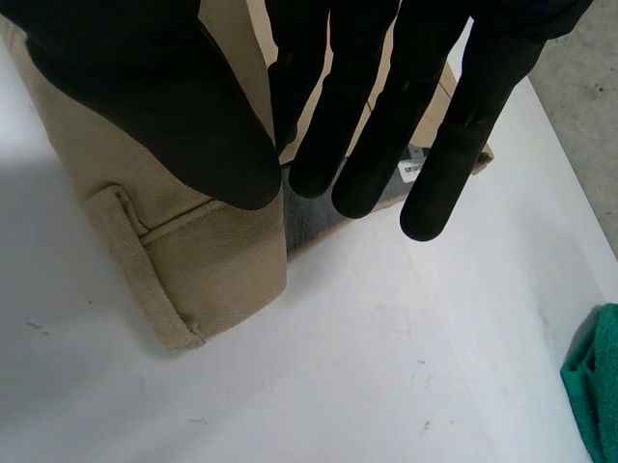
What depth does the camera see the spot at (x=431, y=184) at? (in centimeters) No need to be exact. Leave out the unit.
12
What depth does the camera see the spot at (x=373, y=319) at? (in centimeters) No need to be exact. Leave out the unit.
21
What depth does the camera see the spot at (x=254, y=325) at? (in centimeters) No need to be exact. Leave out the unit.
17
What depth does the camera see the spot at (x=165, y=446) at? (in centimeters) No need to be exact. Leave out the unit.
13
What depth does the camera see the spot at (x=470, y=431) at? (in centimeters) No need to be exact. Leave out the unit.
23
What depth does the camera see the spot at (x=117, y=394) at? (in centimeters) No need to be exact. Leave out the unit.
13
